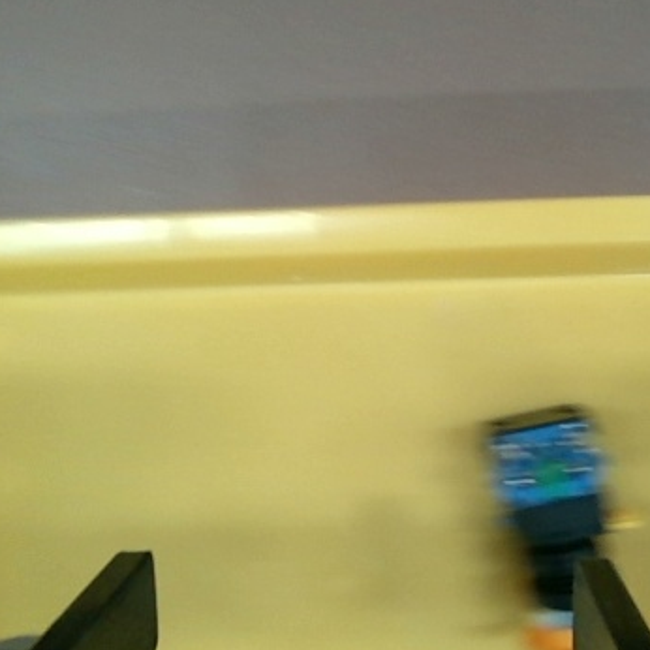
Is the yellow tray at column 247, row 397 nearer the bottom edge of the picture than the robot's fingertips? No
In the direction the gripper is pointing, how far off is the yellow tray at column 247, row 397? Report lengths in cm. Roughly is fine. 10 centimetres
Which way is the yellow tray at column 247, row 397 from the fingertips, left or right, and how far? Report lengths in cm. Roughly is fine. Left 5 centimetres
